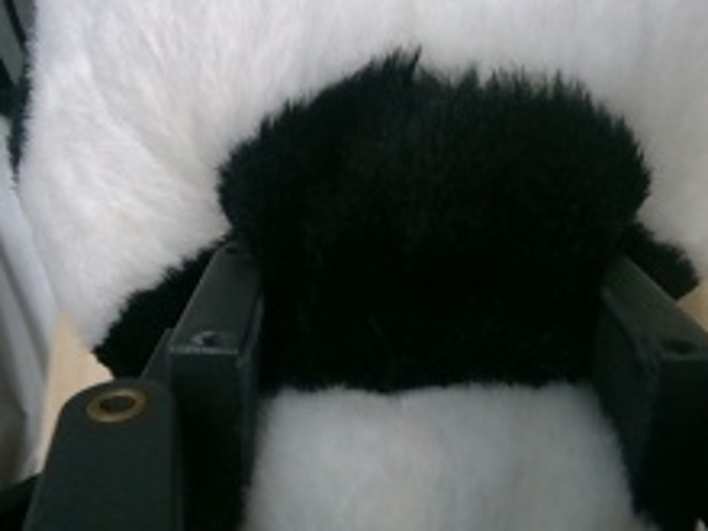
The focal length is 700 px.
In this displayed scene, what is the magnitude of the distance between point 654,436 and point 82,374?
17.2 centimetres

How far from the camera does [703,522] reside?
7.4 centimetres

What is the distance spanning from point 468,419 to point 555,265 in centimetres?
2.2

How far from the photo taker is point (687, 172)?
0.301 feet

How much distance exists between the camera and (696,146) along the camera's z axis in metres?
0.090

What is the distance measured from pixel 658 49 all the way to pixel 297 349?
0.056 m

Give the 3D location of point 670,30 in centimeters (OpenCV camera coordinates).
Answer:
(3.9, -2.9, 8.4)

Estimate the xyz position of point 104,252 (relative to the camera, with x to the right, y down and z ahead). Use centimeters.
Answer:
(-3.3, -0.2, 9.2)

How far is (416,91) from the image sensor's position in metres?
0.080

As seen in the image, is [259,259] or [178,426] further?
[259,259]

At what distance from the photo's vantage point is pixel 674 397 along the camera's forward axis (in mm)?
71

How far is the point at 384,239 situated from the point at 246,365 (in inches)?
0.85

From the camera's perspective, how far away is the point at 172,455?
0.061 m

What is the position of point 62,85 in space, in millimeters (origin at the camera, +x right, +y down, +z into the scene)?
(-37, -23, 87)

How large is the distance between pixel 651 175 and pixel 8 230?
11.88 inches

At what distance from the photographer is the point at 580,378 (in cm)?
8.4

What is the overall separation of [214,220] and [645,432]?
0.056 meters

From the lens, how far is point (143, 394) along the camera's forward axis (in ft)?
0.227

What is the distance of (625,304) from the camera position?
3.19 inches
